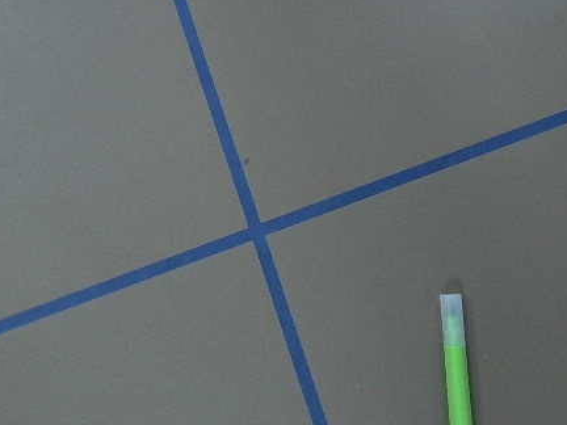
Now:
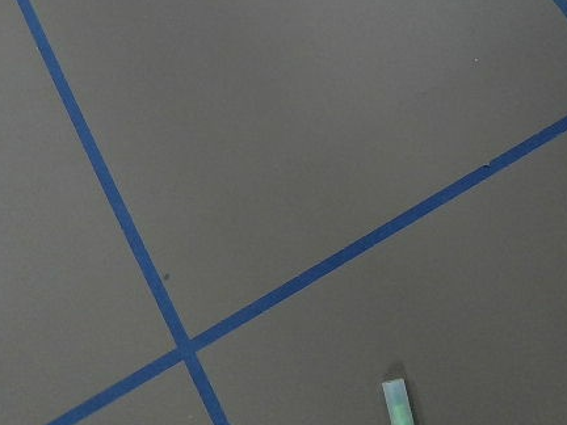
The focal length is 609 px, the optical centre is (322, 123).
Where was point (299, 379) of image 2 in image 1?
[361, 277]
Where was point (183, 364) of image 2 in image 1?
[252, 243]
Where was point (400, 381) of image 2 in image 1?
[458, 295]
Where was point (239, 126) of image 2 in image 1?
[335, 29]
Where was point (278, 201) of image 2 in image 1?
[364, 108]
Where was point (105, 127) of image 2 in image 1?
[205, 10]
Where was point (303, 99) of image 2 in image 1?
[403, 12]
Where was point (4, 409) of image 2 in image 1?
[81, 256]
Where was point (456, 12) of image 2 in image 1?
out of view
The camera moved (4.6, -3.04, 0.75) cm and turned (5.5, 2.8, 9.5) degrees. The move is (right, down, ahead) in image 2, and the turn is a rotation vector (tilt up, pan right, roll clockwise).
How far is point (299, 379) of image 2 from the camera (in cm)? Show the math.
Same point in image 1: (361, 277)
Lens distortion: small
With the camera's turn undone = (361, 277) rotated by (-5.5, -2.8, -9.5) degrees = (362, 334)
Disparity in x = 362 - 299 = 63 px
Pixels from centre = 362 - 322 = 40 px
Depth = (focal length * move right - pixels from centre * move ahead) / disparity = (609 * 4.6 - 40 * 0.75) / 63 = (2801.4 - 30) / 63 = 2771.4 / 63 = 44.0 cm
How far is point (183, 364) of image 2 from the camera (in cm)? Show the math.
Same point in image 1: (252, 243)
Lens distortion: small
With the camera's turn undone = (252, 243) rotated by (-5.5, -2.8, -9.5) degrees = (246, 319)
Disparity in x = 246 - 183 = 63 px
Pixels from centre = 246 - 322 = -76 px
Depth = (focal length * move right - pixels from centre * move ahead) / disparity = (609 * 4.6 - (-76) * 0.75) / 63 = (2801.4 - (-57)) / 63 = 2858.4 / 63 = 45.4 cm
